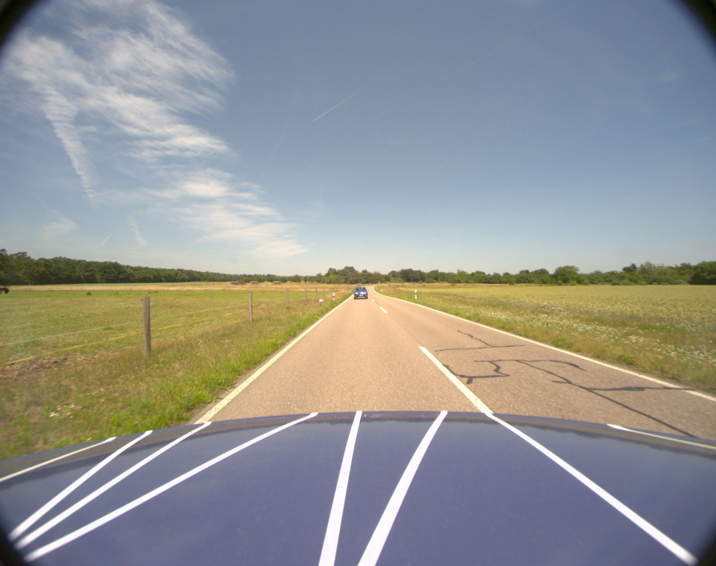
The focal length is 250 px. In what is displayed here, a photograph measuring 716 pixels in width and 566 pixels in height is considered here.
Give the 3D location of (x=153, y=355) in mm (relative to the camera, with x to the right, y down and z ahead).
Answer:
(-4483, 1515, 5473)

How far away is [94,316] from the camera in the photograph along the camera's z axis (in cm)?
1372

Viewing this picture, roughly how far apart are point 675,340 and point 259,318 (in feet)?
48.3

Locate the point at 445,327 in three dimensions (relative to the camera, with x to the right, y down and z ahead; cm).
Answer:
(332, 163, 972)

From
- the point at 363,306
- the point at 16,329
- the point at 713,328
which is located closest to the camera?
the point at 713,328

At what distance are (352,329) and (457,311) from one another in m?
6.85

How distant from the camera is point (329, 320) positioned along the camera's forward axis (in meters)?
12.2

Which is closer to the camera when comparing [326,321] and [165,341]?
[165,341]

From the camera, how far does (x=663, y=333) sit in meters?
8.68

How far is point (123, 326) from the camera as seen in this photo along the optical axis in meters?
11.1

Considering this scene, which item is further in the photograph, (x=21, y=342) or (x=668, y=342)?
(x=21, y=342)

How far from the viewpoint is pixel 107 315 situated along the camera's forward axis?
46.3 ft

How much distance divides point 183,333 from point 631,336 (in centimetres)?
1512

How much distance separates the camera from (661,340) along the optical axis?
24.8 feet

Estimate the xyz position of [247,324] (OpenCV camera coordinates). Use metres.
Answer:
(-4.46, 1.55, 10.07)

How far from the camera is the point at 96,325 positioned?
36.6 ft

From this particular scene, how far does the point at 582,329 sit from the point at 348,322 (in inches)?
365

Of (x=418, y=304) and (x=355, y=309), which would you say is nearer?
(x=355, y=309)

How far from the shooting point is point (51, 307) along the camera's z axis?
18.1m

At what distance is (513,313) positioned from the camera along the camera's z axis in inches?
579

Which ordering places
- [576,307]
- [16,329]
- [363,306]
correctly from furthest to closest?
1. [363,306]
2. [576,307]
3. [16,329]

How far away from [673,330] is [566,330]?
3.45 meters

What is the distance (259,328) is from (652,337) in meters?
13.6
